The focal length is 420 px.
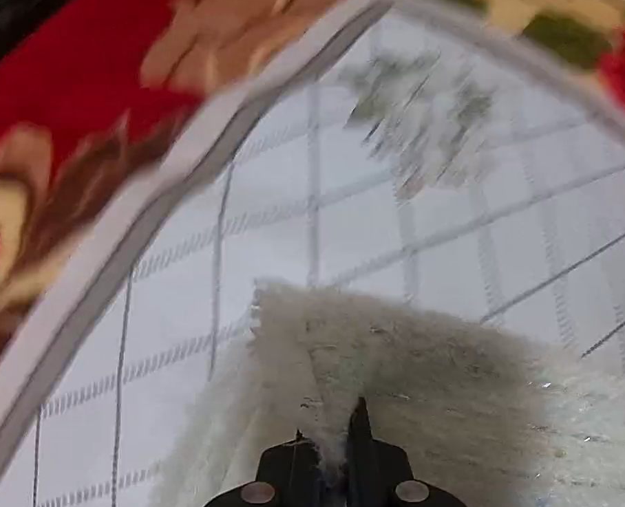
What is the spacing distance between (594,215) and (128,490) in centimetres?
34.5

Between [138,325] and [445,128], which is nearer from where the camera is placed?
[138,325]

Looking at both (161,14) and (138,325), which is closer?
(138,325)

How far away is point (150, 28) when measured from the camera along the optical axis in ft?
1.07

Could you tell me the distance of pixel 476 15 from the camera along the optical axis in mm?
366

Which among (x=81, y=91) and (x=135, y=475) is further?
(x=81, y=91)

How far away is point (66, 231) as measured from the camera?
0.793ft

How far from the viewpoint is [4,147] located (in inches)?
10.53

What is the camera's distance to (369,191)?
0.26 m

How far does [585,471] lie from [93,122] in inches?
14.94

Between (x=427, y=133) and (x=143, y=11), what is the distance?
0.29 metres

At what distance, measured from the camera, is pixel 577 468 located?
149 mm

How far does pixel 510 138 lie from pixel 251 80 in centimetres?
19.9

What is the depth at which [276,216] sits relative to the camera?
0.25 m

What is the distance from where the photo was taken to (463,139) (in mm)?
281

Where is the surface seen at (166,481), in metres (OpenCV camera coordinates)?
(-0.073, 0.111, 0.177)

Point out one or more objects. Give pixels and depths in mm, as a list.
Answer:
- red floral blanket (49, 141): 271 mm
- white quilted cover (394, 216): 250 mm
- white fluffy garment (566, 417): 157 mm

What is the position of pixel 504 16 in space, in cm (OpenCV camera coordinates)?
(20.4, -26.5, 37.3)
